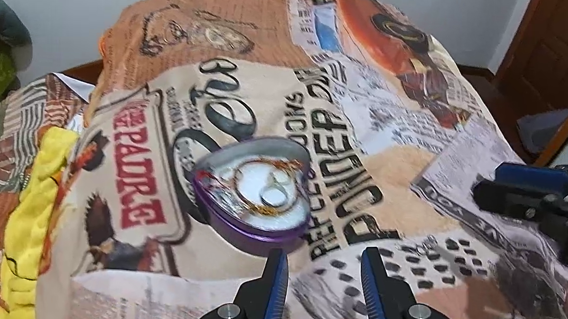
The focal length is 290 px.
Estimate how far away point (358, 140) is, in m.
0.33
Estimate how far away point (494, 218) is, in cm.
26.3
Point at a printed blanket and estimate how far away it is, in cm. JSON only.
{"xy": [372, 172], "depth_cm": 26.7}
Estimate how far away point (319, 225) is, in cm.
23.9
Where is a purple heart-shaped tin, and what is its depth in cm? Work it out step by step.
Pixel: (254, 198)
Opposite edges: (195, 199), (308, 195)
Span in the image = √((308 − 195)² + (199 − 195)²) = 113 px
Physical span ≈ 8.8 cm
Distance = focal length × physical span ÷ span in the image = 290 × 8.8 ÷ 113 = 22.6 cm
